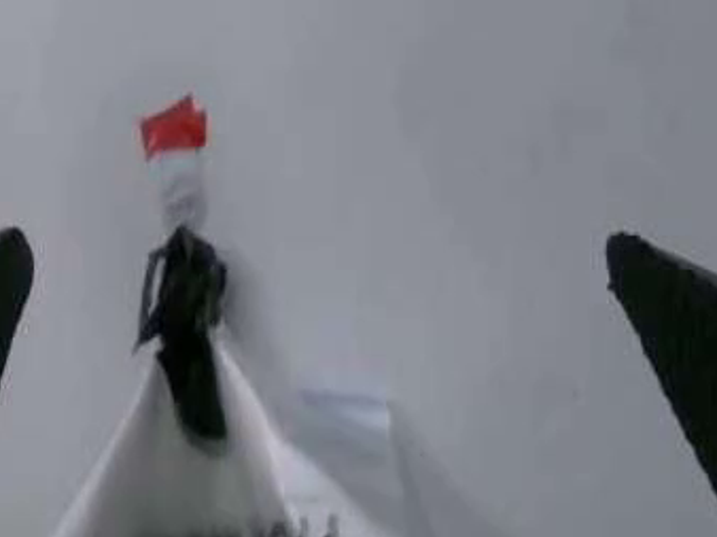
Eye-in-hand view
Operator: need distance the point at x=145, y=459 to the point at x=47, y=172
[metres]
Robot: 0.213 m
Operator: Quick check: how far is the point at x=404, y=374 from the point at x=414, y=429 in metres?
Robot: 0.026 m
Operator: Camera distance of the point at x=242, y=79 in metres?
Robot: 0.500 m
